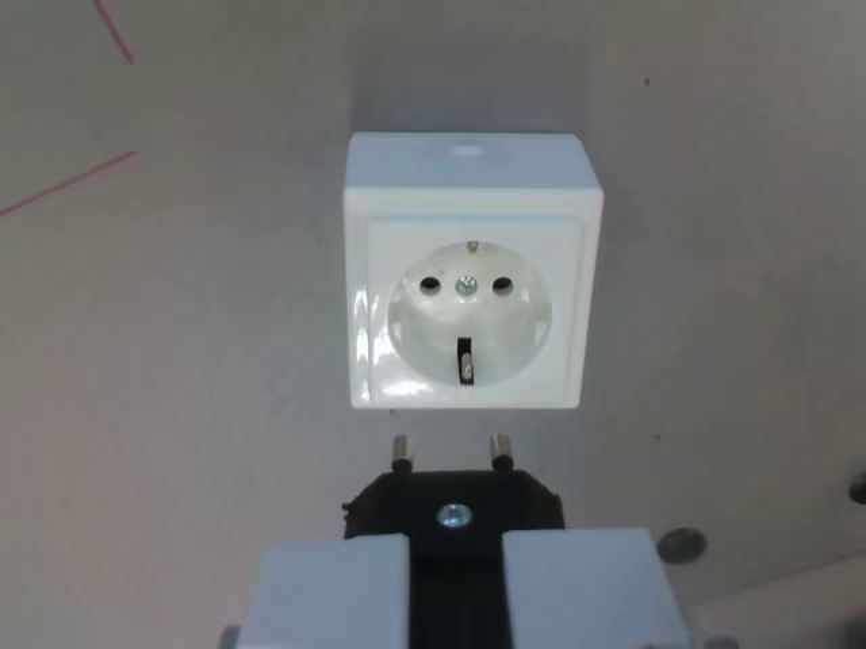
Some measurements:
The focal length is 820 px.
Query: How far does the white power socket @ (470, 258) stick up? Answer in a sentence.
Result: I'd say 5 cm.
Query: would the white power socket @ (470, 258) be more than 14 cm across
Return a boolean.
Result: false
